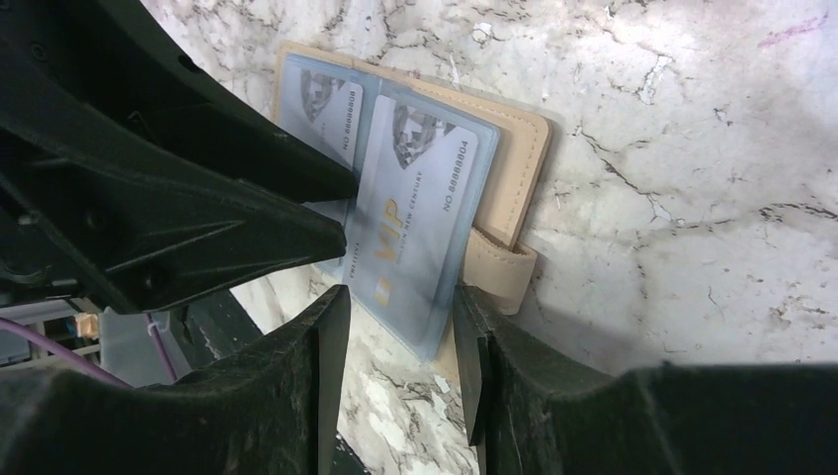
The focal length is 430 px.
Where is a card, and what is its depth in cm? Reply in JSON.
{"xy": [420, 148], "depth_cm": 15.6}
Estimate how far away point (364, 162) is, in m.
0.179
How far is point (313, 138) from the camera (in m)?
0.201
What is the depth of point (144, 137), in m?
0.163
